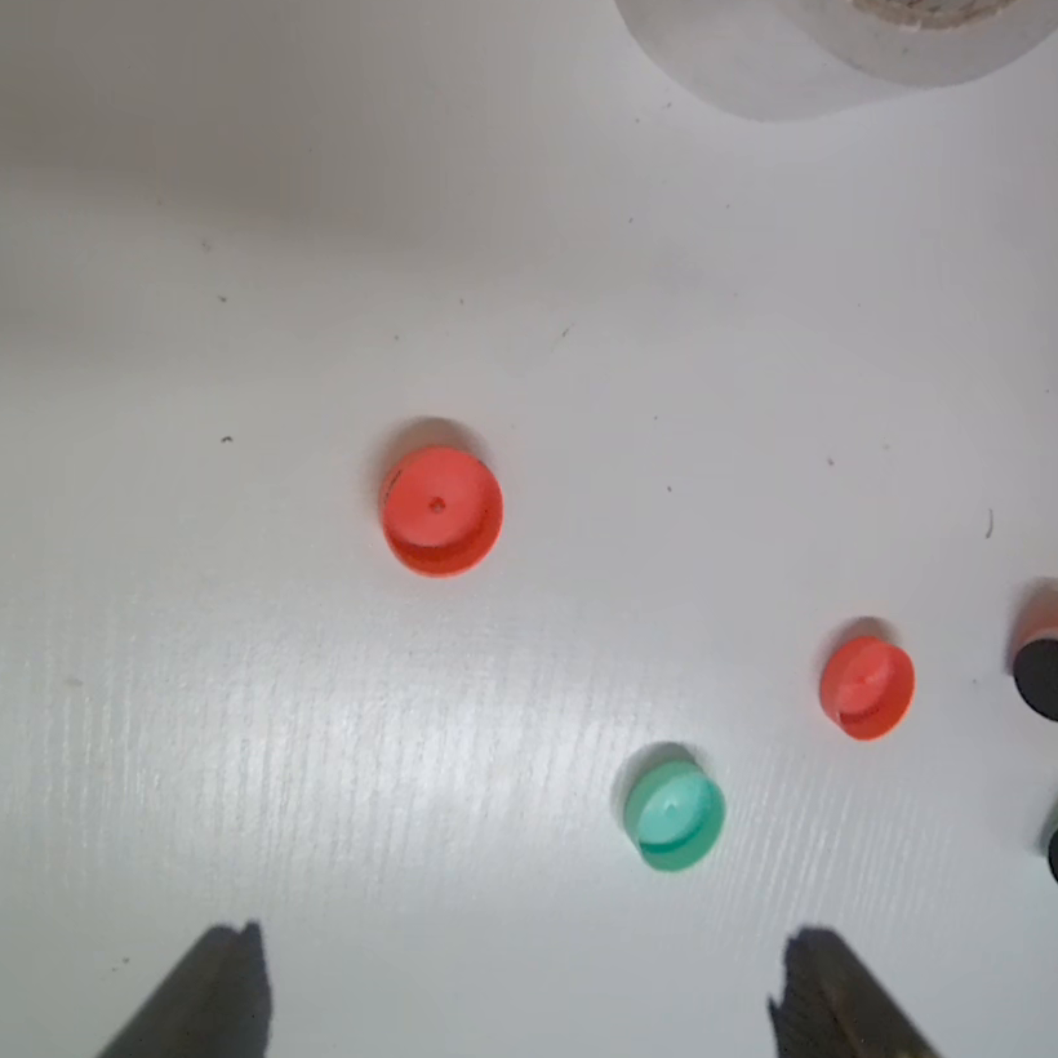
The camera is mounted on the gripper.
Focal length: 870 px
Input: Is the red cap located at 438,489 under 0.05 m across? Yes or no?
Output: yes
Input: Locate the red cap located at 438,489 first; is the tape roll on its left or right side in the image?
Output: right
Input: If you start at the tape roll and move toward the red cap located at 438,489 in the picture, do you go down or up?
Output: down
